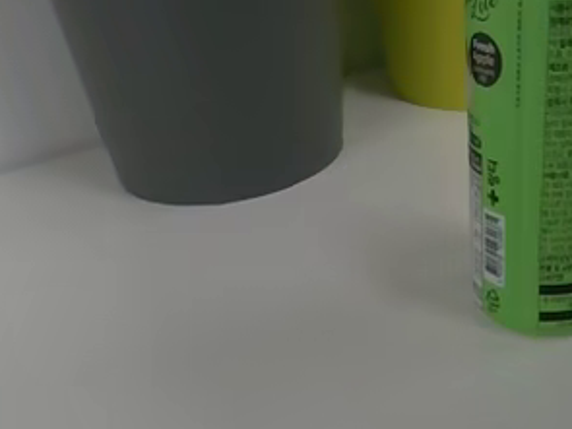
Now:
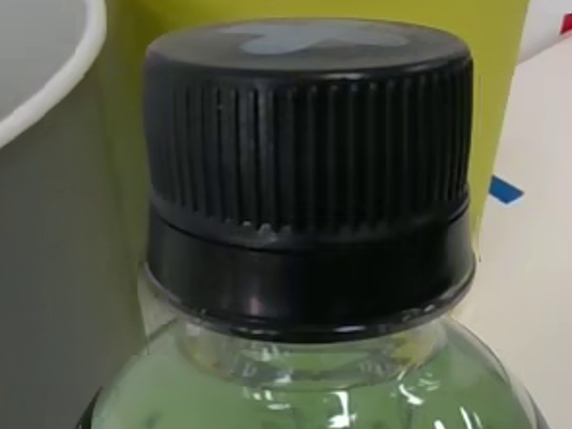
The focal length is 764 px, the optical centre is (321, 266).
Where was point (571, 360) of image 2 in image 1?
out of view
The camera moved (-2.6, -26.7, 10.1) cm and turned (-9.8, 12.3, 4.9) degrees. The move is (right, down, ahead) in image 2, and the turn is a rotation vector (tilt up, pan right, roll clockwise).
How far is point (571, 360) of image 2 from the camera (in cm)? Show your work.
In image 1: out of view, so can't triangulate
Estimated depth ≈ 42.5 cm
